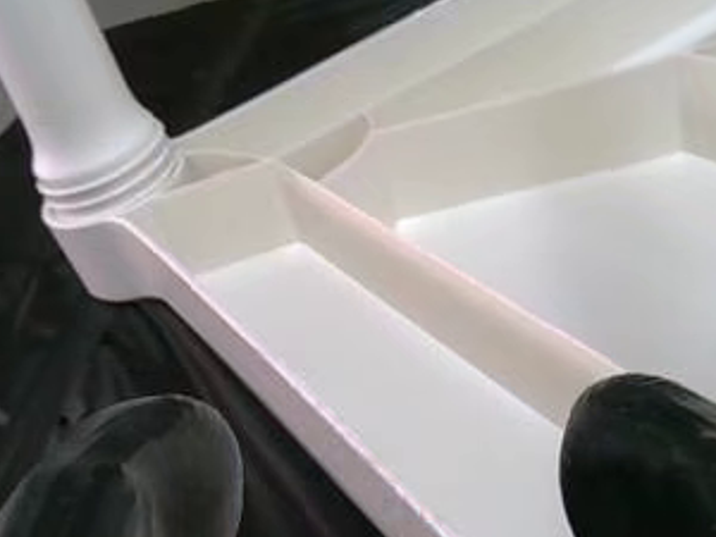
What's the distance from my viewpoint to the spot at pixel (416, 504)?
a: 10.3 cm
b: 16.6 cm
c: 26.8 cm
b
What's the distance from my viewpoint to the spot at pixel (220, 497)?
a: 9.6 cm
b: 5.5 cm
a
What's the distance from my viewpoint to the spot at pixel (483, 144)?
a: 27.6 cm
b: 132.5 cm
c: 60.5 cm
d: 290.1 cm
a
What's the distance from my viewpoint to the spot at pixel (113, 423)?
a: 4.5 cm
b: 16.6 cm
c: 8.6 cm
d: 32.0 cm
c
